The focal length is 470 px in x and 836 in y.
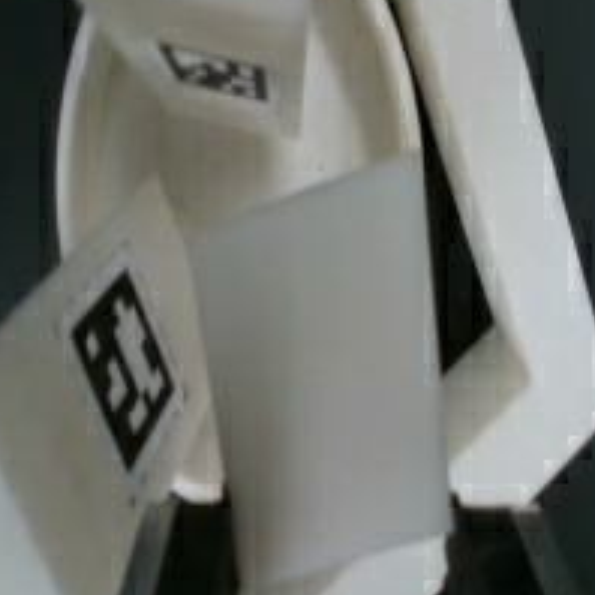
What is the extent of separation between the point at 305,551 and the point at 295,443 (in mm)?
11

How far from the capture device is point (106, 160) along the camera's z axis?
158 millimetres

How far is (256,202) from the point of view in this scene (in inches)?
6.01

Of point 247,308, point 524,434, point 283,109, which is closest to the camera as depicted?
point 247,308

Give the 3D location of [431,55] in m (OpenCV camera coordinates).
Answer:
(0.035, -0.036, 0.125)

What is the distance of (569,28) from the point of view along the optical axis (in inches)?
5.94

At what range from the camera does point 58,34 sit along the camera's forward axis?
0.500 feet

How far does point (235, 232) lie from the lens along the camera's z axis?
0.08 metres

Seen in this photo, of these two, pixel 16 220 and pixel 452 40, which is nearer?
pixel 452 40

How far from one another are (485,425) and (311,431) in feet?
0.27

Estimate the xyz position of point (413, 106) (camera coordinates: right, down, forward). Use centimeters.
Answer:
(3.4, -3.1, 13.8)

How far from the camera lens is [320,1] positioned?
0.14 meters

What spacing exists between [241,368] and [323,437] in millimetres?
16

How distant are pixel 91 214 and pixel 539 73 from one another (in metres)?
0.15

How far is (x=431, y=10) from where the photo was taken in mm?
122

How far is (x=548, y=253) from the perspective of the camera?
13.3 cm

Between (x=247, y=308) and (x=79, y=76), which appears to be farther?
(x=79, y=76)

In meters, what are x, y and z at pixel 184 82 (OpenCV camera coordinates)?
(-0.028, -0.030, 0.118)

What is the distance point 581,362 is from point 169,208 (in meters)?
0.13

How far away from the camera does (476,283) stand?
0.17 metres

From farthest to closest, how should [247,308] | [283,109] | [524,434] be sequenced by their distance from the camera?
1. [524,434]
2. [283,109]
3. [247,308]

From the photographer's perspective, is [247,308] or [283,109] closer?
[247,308]

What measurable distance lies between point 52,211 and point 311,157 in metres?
0.09
